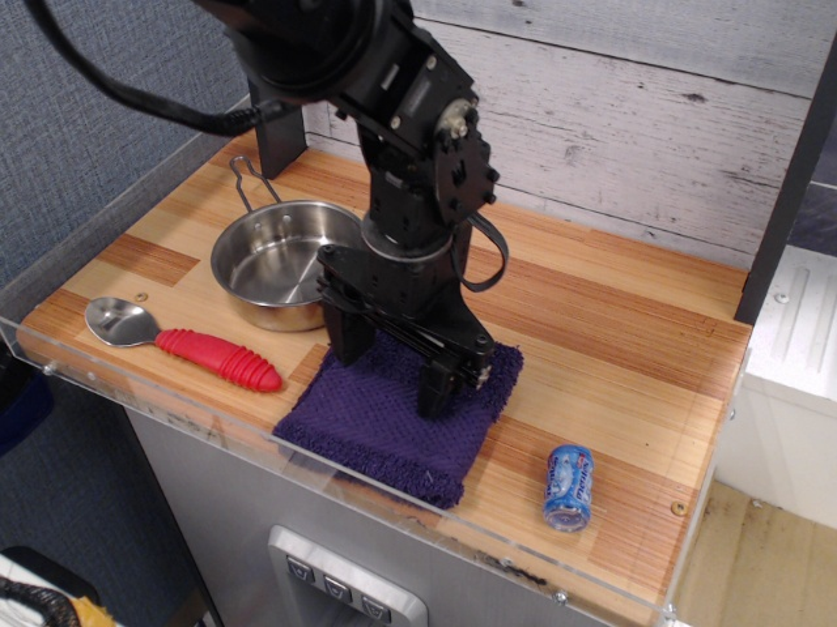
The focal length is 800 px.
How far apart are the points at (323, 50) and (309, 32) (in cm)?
0.8
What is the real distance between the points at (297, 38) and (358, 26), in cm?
1.9
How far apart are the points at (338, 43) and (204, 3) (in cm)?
3.5
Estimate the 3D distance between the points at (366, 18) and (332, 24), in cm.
0.9
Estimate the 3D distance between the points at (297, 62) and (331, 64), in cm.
0.9
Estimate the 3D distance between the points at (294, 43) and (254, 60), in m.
0.02
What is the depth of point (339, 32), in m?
0.21
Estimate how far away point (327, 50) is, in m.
0.21
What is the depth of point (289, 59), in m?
0.22
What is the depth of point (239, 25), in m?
0.21
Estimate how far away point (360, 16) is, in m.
0.21
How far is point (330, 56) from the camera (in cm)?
21.4
